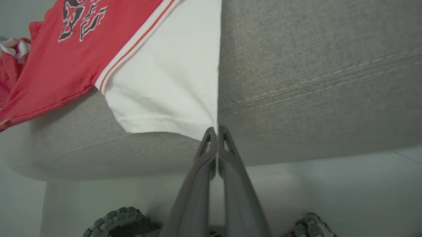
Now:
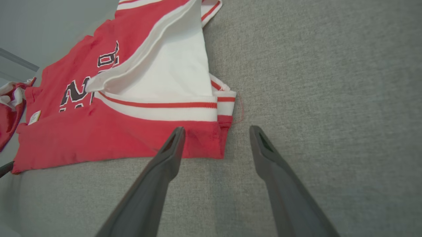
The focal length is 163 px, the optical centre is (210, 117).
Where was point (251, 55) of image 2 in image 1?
out of view
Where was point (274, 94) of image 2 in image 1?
out of view
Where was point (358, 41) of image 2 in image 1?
out of view
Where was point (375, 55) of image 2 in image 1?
out of view
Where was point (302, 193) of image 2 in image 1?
on the gripper
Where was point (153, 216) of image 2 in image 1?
on the gripper
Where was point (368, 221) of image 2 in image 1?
out of view
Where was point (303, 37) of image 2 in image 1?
out of view
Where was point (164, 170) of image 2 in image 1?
on the gripper
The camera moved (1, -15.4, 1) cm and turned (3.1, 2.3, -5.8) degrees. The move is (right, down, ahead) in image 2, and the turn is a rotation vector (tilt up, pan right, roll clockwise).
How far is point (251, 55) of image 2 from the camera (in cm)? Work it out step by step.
Same point in image 1: out of view, so can't triangulate
Depth ≈ 13.3 cm
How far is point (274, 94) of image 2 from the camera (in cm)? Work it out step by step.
Same point in image 1: out of view, so can't triangulate
Depth ≈ 11.6 cm
